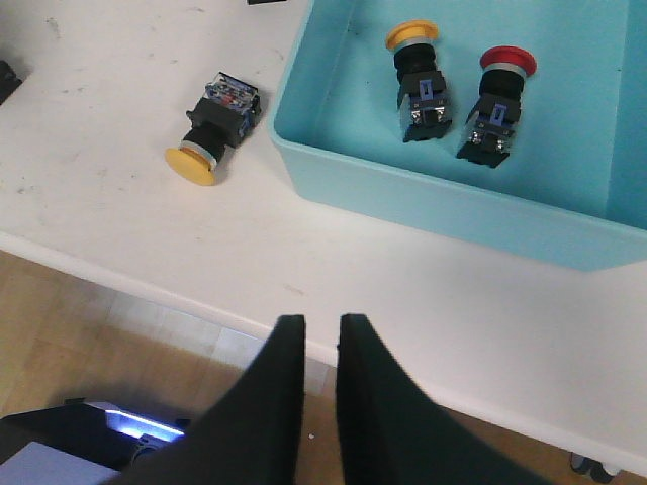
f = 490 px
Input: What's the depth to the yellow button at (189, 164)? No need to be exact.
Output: 0.34 meters
